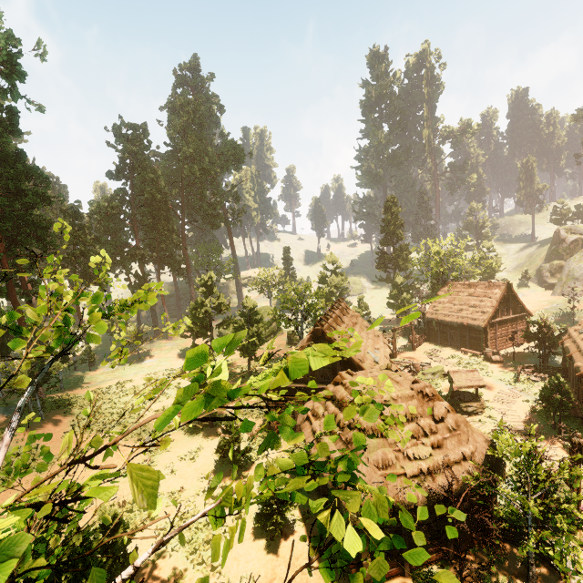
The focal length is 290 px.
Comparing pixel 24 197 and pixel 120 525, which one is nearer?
pixel 120 525

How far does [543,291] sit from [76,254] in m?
78.6

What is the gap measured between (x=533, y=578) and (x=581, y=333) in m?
20.9

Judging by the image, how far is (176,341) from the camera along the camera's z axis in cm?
4875

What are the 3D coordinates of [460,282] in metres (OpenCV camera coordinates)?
(22.50, -1.15, 38.81)

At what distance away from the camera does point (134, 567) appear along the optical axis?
4316mm

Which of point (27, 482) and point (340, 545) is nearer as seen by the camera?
point (340, 545)

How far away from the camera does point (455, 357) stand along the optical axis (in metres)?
32.5

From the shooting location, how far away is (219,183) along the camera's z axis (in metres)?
57.6

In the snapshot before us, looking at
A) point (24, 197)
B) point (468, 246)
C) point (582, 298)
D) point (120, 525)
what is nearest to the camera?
point (120, 525)

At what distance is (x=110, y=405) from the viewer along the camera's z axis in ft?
90.3

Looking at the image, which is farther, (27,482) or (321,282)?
(321,282)

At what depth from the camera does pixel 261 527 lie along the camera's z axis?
13.8m

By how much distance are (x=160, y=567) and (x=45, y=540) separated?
11.6 m

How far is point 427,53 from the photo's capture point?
7719 centimetres

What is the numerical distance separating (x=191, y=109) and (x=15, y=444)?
5429 centimetres

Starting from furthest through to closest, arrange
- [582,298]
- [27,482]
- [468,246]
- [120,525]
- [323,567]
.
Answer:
[468,246]
[582,298]
[27,482]
[120,525]
[323,567]

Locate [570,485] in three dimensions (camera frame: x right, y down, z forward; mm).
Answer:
(12369, 8576, 12914)

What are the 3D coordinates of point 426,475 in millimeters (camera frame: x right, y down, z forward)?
(4949, 6715, 10664)

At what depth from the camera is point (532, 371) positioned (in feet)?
87.4

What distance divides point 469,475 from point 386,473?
3.26 metres

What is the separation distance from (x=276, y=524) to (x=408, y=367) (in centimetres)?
2221

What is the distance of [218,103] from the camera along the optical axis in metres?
64.7
